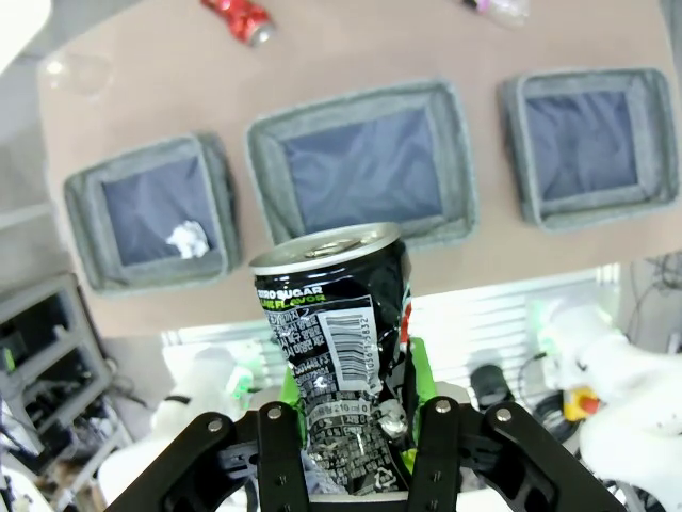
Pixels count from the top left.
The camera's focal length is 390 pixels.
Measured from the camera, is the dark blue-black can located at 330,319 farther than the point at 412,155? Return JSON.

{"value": false}

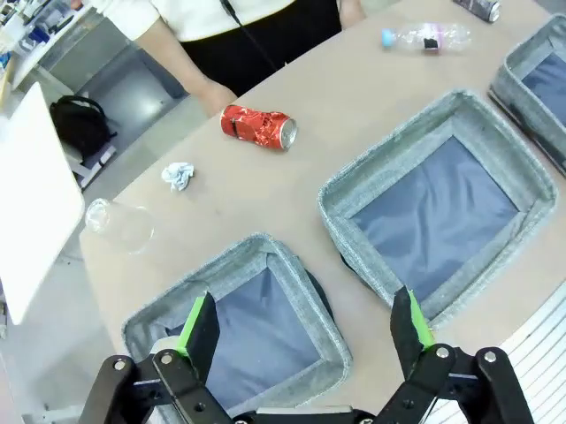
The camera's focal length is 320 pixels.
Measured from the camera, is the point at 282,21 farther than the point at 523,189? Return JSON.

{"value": true}

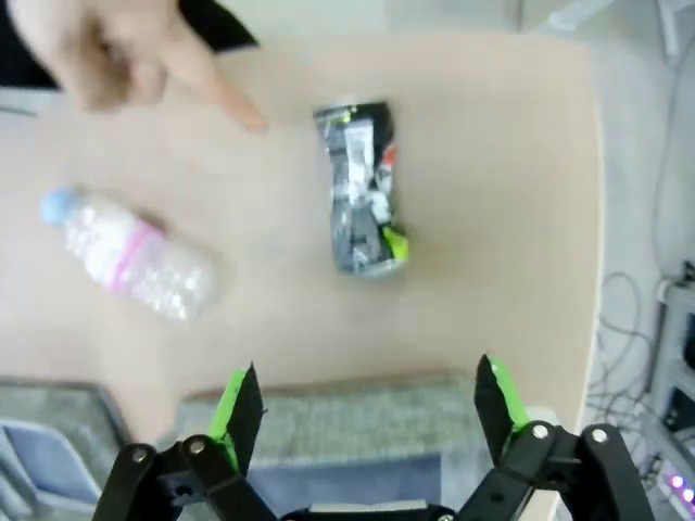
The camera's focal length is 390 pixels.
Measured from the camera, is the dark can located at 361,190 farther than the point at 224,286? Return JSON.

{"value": false}

